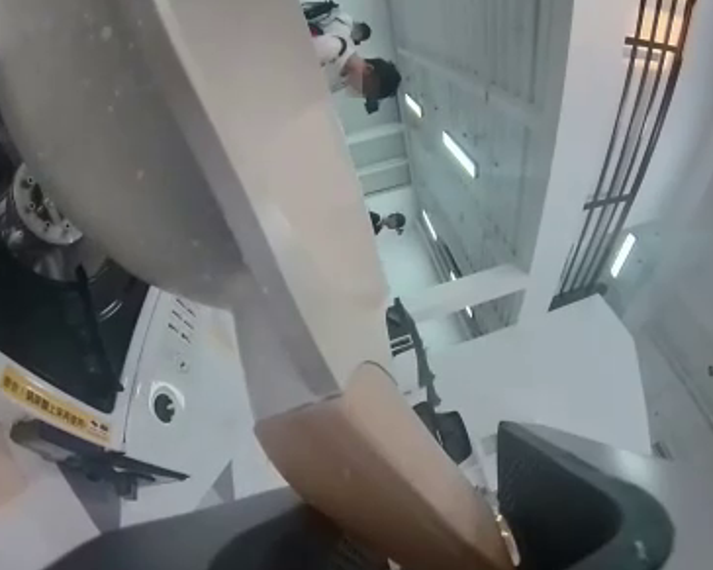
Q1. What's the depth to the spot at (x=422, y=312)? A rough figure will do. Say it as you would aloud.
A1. nine feet

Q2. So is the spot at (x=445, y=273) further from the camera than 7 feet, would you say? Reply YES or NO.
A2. YES

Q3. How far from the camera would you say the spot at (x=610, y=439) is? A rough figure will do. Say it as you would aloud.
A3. seven feet

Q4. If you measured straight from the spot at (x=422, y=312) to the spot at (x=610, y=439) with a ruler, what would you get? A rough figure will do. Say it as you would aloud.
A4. eight feet

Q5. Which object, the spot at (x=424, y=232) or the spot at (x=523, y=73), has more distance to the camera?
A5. the spot at (x=424, y=232)

